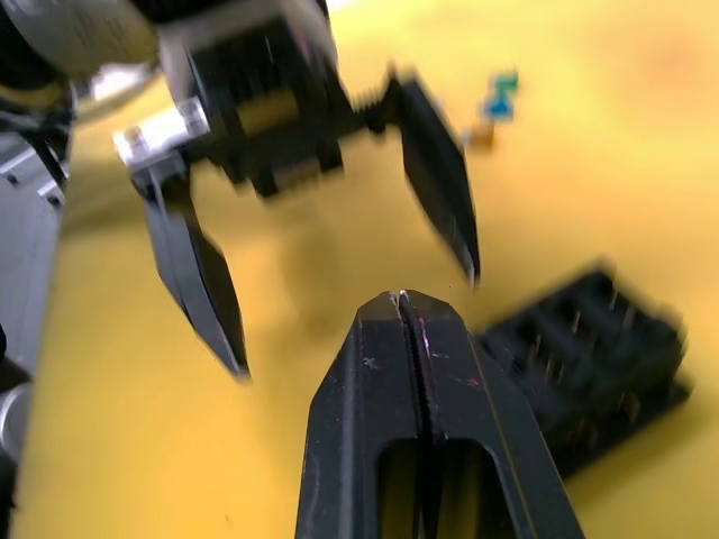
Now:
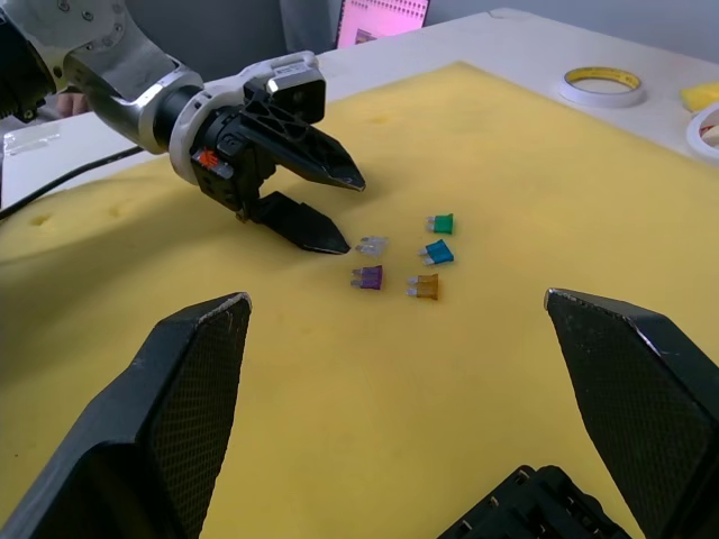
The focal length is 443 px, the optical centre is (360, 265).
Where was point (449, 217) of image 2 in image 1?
[515, 75]
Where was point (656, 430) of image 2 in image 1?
on the gripper
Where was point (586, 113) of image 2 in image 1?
out of view
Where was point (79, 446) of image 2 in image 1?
on the gripper
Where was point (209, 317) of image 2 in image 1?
on the gripper
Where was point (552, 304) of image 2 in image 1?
on the gripper
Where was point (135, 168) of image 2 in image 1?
hidden
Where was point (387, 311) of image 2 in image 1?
hidden
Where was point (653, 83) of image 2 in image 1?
out of view
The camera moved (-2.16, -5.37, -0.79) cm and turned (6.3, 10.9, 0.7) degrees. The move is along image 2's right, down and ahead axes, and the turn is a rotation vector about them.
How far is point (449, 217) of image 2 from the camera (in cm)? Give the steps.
Match in image 1: (515, 75)
Lens distortion: small
Corrected for the turn = (515, 75) rotated by (-6.3, -10.9, -0.7) degrees = (419, 136)
Disparity in y = 136 - 217 = -81 px
Pixels from centre = 136 - 265 = -129 px
Depth = (focal length * move down - pixels from centre * move ahead) / disparity = (443 * (-5.37) - (-129) * (-0.79)) / (-81) = (-2378.91 - 101.91) / (-81) = -2480.82 / (-81) = 30.6 cm
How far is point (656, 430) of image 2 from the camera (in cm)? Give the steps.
Match in image 1: it moves with the camera, so can't triangulate
Depth: about 6.6 cm
